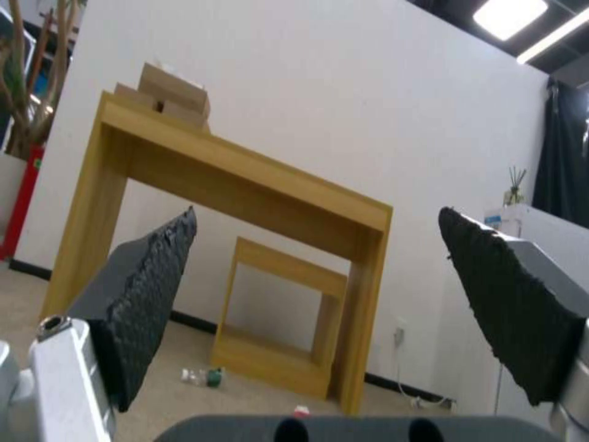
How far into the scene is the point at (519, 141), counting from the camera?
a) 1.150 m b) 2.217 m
b) 2.217 m

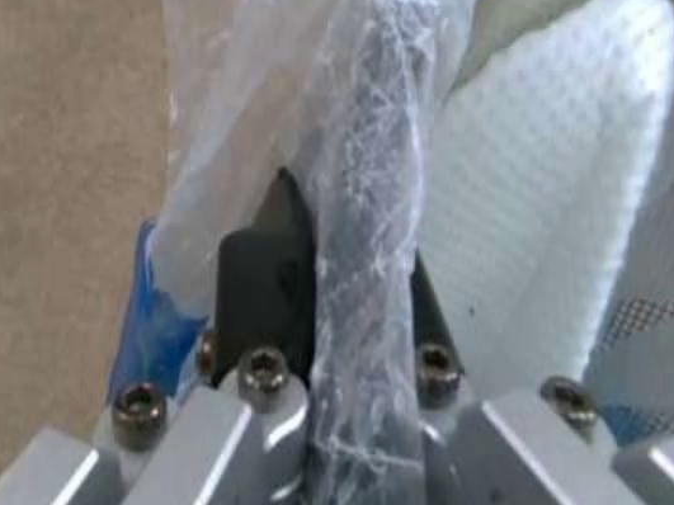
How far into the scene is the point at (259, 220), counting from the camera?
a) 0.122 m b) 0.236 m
a) 0.122 m

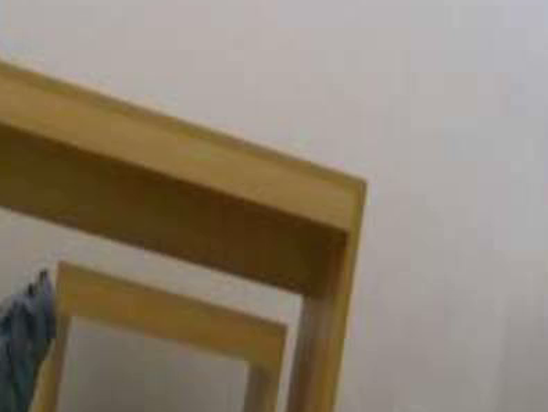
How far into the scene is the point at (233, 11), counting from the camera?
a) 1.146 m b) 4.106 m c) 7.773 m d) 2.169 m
d) 2.169 m

